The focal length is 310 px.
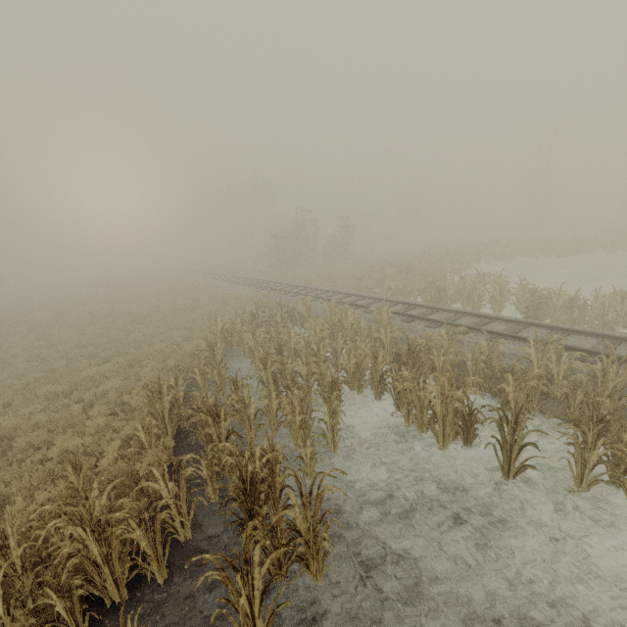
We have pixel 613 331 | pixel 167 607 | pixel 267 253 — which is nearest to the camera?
pixel 167 607

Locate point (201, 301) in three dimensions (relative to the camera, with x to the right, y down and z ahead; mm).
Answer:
(-8778, -958, 24531)

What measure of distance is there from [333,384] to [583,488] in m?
5.27

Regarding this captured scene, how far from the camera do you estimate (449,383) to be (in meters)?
7.17

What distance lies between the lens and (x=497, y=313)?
14.9 m

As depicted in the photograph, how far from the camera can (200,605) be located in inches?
178

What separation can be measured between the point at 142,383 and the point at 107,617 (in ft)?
25.6

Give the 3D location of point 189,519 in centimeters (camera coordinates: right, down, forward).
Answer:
(-214, 356, 542)

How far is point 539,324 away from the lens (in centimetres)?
1093

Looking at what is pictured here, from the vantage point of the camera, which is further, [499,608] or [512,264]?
[512,264]

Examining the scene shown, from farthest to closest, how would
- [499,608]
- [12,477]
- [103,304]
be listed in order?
1. [103,304]
2. [12,477]
3. [499,608]

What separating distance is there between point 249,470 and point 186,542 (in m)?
1.99

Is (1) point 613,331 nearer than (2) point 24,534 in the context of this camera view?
No

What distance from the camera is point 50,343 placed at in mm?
17344

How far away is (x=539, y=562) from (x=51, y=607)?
23.4ft

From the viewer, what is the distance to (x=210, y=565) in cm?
505

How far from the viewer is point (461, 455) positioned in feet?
22.6

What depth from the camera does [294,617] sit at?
4.28m

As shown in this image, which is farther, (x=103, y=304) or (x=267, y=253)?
(x=267, y=253)

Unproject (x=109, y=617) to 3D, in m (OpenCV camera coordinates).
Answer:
(-2.92, 4.34, 4.48)

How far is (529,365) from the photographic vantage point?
29.3 ft
